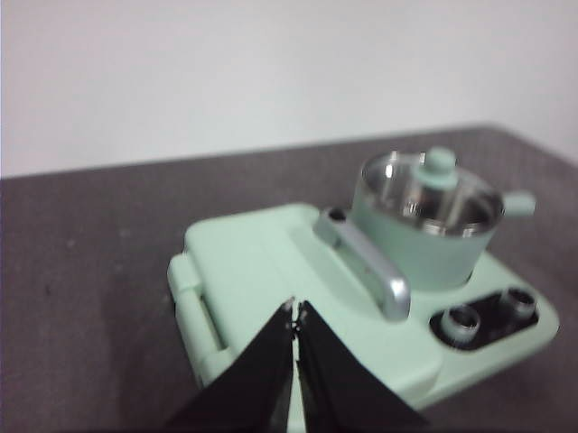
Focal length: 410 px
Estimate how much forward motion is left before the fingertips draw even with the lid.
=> The along-axis distance from the fingertips to the lid works out to 32.1 centimeters.
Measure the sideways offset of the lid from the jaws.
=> The horizontal offset in the image from the tool tip to the lid is 13.5 centimeters right.
